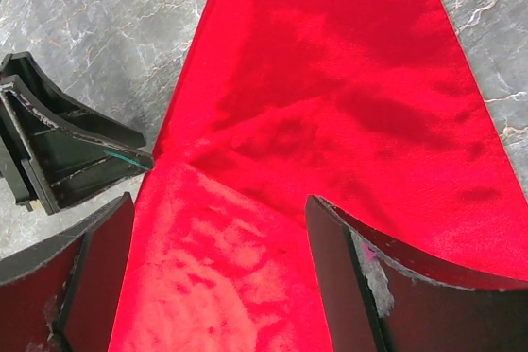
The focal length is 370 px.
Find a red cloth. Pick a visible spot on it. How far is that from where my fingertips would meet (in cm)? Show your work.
Where the fingertips would meet: pixel (219, 205), depth ≈ 14.9 cm
Red cloth: pixel (327, 85), depth ≈ 26.3 cm
Ahead = object depth - fingertip depth = 26.3 - 14.9 = 11.4 cm
Right of the fingertips ≈ 7.6 cm
Down from the fingertips ≈ -6.9 cm
Straight-line distance = √(ahead² + right² + down²) = √(11.4² + 7.6² + (-6.9)²) = 15.3 cm
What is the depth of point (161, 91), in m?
0.333
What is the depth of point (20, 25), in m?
0.425
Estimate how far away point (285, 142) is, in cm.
27.9
